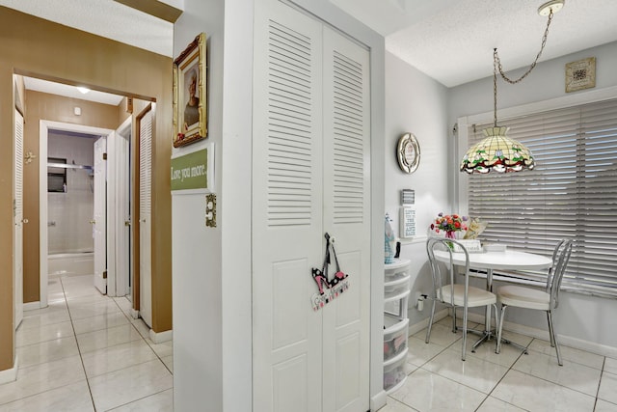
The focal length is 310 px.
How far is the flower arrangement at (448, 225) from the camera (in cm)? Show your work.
Edges: (432, 221), (467, 230)
Actual size ~ 36.4 cm
Apparent size = sqrt((467 - 432)**2 + (230 - 221)**2) = 36 px
Depth = focal length * actual size / apparent size = 310 * 36.4 / 36 = 313.4 cm
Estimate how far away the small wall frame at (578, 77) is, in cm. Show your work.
Edges: (580, 59), (580, 90)
Actual size ~ 29.1 cm
Apparent size = 90 - 59 = 31 px
Depth = focal length * actual size / apparent size = 310 * 29.1 / 31 = 291.0 cm
